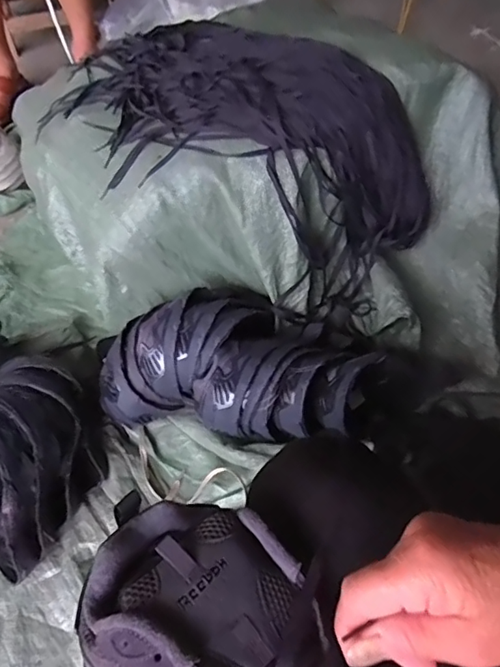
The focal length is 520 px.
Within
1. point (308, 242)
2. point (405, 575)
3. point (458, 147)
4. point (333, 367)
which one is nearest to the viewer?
point (405, 575)

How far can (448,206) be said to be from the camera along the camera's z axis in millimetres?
967

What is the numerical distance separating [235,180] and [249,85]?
0.474 feet

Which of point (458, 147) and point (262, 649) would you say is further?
point (458, 147)

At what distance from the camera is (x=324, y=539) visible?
0.326 m

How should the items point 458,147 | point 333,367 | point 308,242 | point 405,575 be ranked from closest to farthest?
point 405,575
point 333,367
point 308,242
point 458,147

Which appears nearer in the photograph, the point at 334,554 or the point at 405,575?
the point at 405,575

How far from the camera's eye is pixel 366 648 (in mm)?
263

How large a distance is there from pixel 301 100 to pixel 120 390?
50.5 centimetres

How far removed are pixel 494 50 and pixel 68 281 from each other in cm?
169.4

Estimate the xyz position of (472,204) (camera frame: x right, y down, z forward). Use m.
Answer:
(0.408, -0.236, 0.949)

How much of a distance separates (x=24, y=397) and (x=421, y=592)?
0.624 m

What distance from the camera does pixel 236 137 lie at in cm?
77.2

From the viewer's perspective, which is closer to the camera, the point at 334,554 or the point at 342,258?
the point at 334,554

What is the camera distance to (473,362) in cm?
91.2

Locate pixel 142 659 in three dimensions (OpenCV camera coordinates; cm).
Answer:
(-5.4, 16.6, 26.3)

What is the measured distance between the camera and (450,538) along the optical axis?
263 mm

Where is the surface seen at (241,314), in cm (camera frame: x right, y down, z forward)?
(-1.3, -3.0, 80.5)

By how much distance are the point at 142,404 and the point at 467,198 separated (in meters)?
0.686

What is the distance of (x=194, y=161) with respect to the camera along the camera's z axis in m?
0.774

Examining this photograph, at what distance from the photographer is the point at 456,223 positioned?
0.966 m

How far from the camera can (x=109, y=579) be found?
310mm

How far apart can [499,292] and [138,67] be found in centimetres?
72.3
